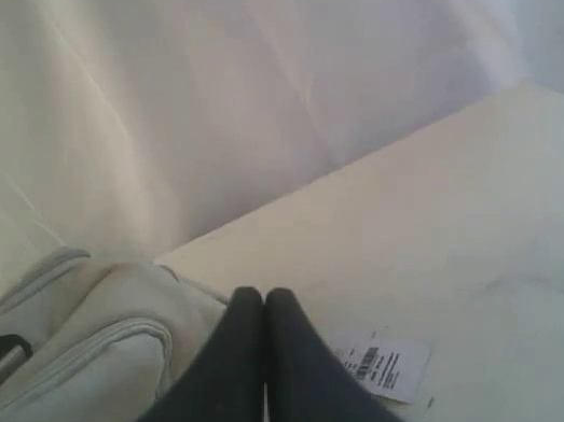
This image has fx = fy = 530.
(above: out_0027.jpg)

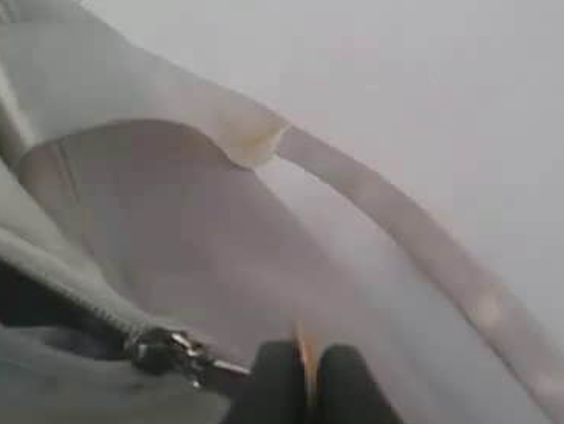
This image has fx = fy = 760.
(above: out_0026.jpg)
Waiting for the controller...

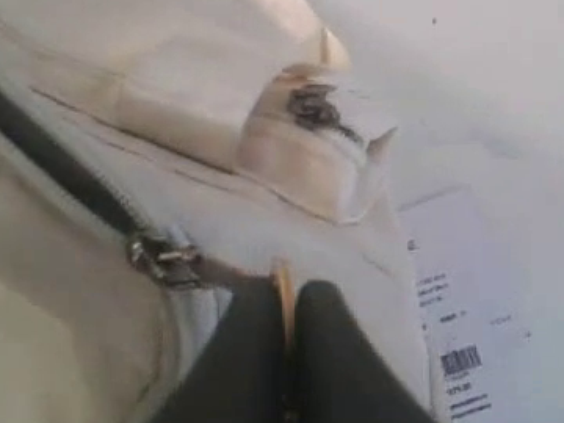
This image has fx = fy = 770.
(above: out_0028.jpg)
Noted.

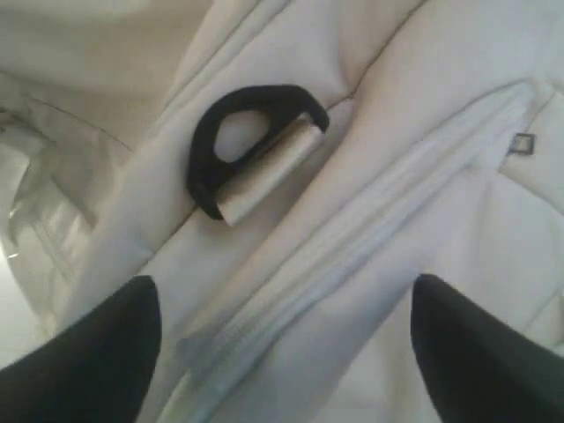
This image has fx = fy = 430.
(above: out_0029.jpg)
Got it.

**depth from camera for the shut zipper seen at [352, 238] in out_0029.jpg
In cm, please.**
11.8

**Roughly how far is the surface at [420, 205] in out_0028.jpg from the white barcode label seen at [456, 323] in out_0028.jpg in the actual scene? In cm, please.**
5.2

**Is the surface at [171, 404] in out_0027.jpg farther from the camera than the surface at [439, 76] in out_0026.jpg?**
No.

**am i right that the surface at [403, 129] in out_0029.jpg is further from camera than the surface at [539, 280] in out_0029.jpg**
No.

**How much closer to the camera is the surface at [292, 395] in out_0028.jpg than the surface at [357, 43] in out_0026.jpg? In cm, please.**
24.9

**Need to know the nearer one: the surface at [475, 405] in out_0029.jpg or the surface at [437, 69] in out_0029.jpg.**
surface at [475, 405] in out_0029.jpg

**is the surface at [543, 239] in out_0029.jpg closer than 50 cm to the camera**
Yes.

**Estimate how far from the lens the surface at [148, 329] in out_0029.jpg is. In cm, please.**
11.0

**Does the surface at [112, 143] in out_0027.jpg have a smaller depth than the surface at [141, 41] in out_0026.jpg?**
No.

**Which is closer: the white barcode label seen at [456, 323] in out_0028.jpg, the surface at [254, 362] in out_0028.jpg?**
surface at [254, 362] in out_0028.jpg

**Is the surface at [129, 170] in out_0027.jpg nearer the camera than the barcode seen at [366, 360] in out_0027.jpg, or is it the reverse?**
barcode seen at [366, 360] in out_0027.jpg

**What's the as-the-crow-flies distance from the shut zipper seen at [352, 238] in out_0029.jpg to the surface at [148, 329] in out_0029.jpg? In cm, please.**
5.8

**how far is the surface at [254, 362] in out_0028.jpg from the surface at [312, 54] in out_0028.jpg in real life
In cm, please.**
28.0

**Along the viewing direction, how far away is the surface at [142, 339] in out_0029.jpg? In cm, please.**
10.6

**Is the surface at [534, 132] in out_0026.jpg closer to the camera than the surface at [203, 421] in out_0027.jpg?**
No.

